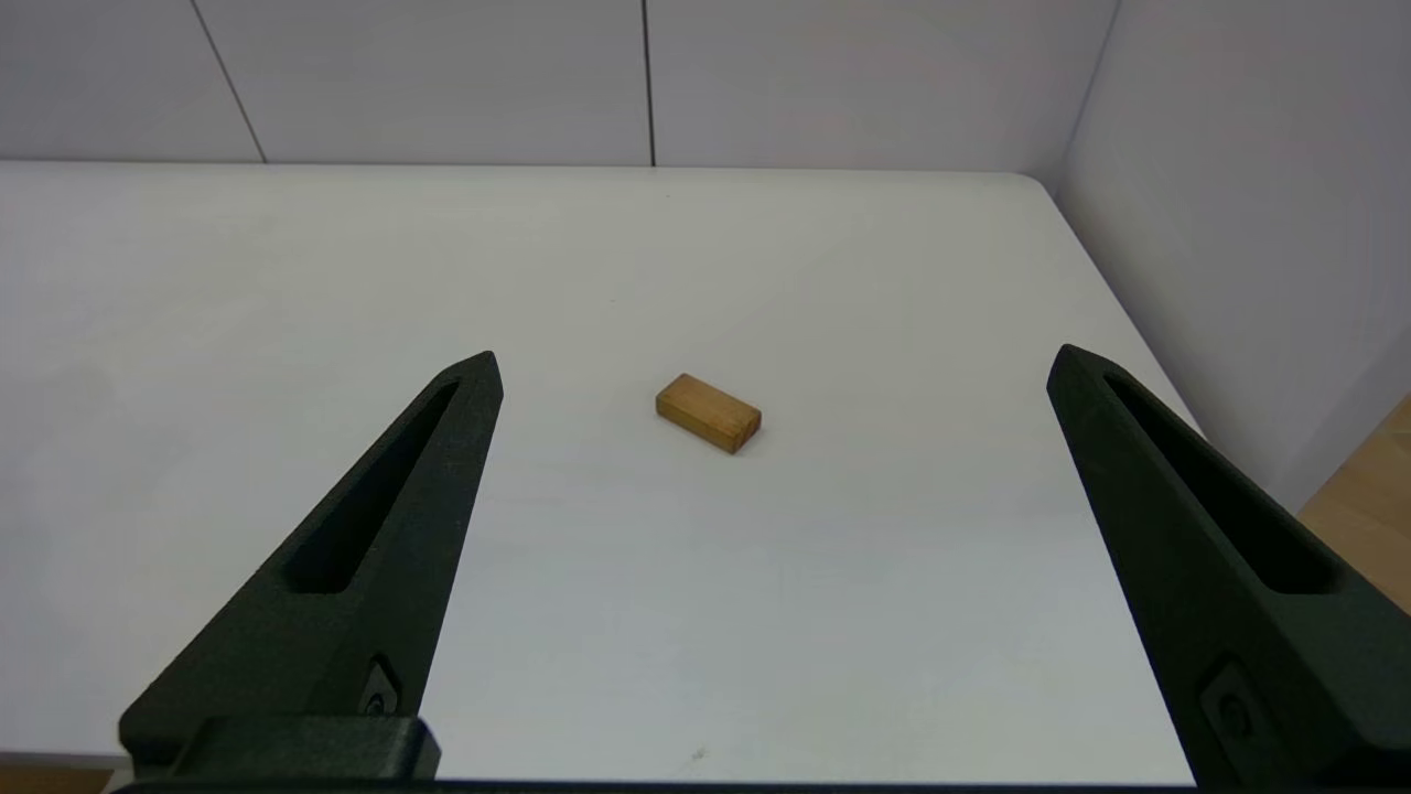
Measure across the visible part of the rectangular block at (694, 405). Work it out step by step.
True size ≈ 5.9 cm
Edge pixels: (663, 390), (752, 435)
Apparent size = √((752 - 663)² + (435 - 390)²) = 100 px
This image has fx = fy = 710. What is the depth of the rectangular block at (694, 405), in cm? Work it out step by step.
Depth = focal length · true size / apparent size = 710 · 5.9 / 100 = 41.9 cm
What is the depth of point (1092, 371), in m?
0.109
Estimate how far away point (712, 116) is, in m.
0.613
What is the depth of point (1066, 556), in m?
0.338
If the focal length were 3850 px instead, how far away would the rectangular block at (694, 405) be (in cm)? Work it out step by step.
Depth = focal length · true size / apparent size = 3850 · 5.9 / 100 = 227.2 cm
